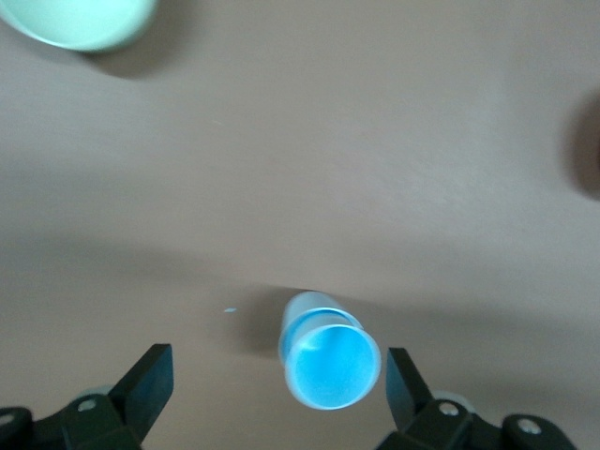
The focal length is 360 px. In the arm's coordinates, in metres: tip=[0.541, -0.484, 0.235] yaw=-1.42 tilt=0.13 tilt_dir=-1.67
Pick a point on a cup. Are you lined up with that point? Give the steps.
Cup: at (340, 342)
Going straight down, the gripper lands at: (267, 260)
Offset right in the picture: about 0.072 m
Offset up in the picture: about -0.080 m
Picture right, in the arm's axes = (cos(yaw), sin(yaw)) = (cos(-1.42), sin(-1.42)) = (0.150, -0.989)
Picture up, in the arm's axes = (-sin(yaw), cos(yaw)) = (0.989, 0.150)
Move = offset right * picture right + offset up * picture up = 0.072 * (0.150, -0.989) + (-0.080) * (0.989, 0.150) = (-0.068, -0.083) m
New position = tip + move = (0.541, -0.484) + (-0.068, -0.083) = (0.473, -0.567) m
Length of the move = sqrt((-0.068)^2 + (-0.083)^2) = 0.107 m
Lined up (within 0.02 m)? 0.107 >= 0.02, so no
